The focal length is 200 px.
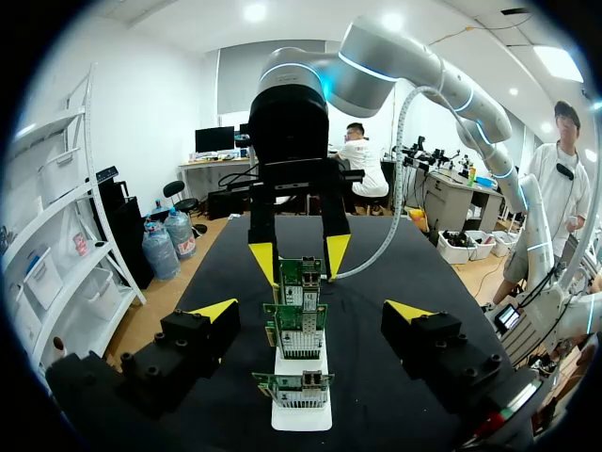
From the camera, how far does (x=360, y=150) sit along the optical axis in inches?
74.83

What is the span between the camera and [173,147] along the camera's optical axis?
1976 millimetres

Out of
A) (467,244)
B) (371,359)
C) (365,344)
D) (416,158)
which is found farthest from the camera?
(416,158)

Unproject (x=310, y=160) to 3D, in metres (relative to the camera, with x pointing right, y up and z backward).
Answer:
(0.001, 0.066, -0.180)

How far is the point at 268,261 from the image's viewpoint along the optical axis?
0.17 metres

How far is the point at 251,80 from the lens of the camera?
2.31m

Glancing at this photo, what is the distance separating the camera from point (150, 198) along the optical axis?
1.64 meters

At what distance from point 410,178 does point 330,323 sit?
2.46 m

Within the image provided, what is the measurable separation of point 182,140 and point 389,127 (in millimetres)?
3095

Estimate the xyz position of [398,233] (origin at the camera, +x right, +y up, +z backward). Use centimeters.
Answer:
(29.6, -0.9, -62.0)

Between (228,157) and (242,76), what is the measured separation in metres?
1.45

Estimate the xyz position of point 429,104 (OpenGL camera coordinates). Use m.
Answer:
(1.904, 2.000, -2.265)

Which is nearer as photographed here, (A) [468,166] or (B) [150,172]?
(B) [150,172]

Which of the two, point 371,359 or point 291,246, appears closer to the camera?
point 371,359

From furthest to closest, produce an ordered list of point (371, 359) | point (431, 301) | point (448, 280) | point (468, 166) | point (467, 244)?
point (468, 166) > point (467, 244) > point (448, 280) > point (431, 301) > point (371, 359)

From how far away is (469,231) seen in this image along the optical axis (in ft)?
5.65

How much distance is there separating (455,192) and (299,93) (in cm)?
203.6

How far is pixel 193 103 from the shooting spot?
2.17 metres

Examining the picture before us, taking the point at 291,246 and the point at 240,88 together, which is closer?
the point at 291,246

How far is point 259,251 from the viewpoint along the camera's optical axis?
0.17 metres

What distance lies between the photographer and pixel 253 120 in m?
0.13

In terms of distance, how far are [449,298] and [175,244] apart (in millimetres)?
1916

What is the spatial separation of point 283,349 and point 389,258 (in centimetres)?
38.3
